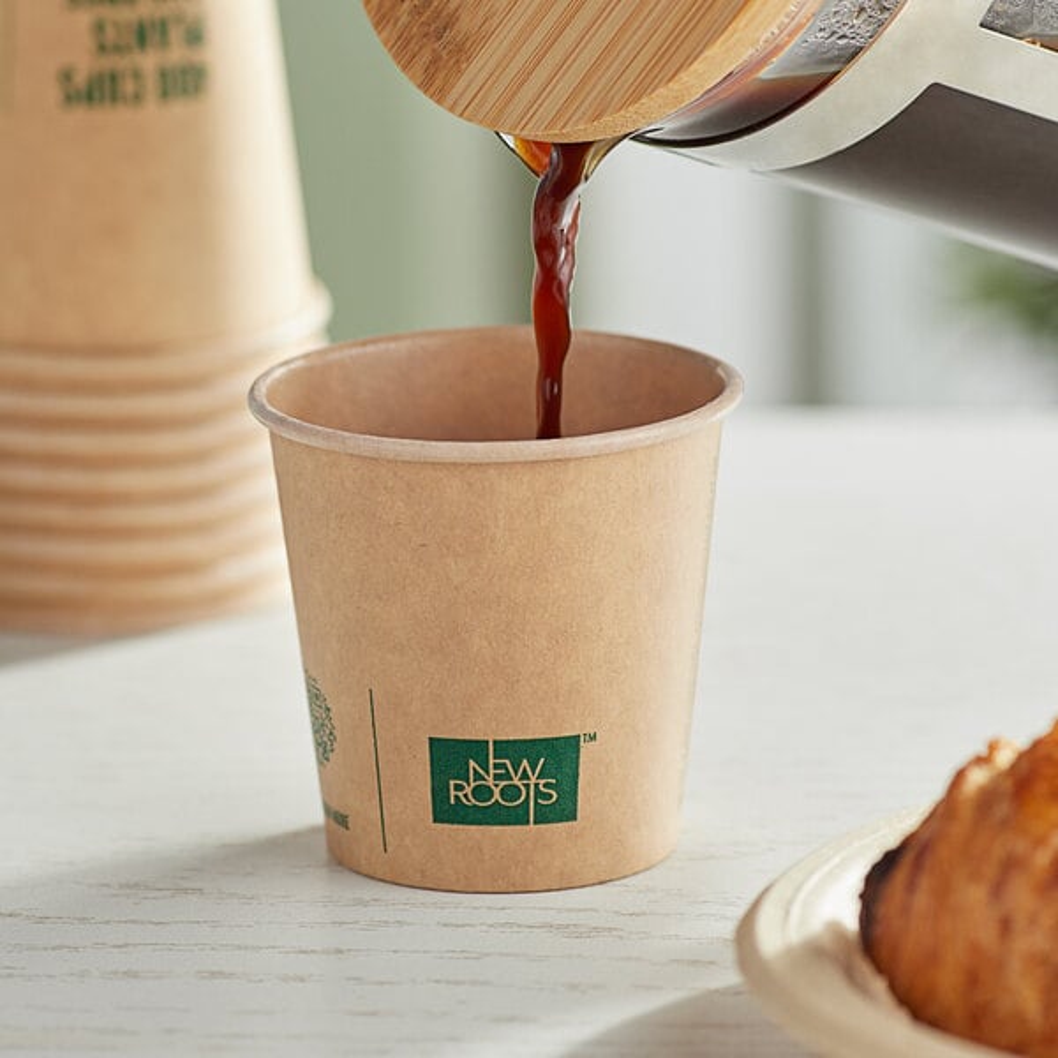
Depth of the green logo at column 505, row 782 from the viewer? Use a full sentence.
Answer:
The range from the camera to the green logo at column 505, row 782 is 39.6 centimeters.
How far back from the lens is the cup rim at column 482, row 448? Use a full sentence.
Answer:
Seen from the camera, the cup rim at column 482, row 448 lies at a depth of 38.1 centimeters.
The kraft paper cup at column 499, row 598: how wide? Use a full sentence.
Answer:
The kraft paper cup at column 499, row 598 is approximately 7.2 centimeters in width.
Compute the real length of the green logo at column 505, row 782. Use a full sentence.
Answer:
The longest measurement of the green logo at column 505, row 782 is around 1.9 centimeters.
Is the coffee stream or the cup rim at column 482, row 448 the larger object? Use a full sentence.
Answer:
The bigger of the two, the cup rim at column 482, row 448 or the coffee stream, is the cup rim.
what is distance of the coffee stream to the camera
Use a full sentence.
Answer:
The coffee stream lies at roughly 40.9 centimeters from the camera.
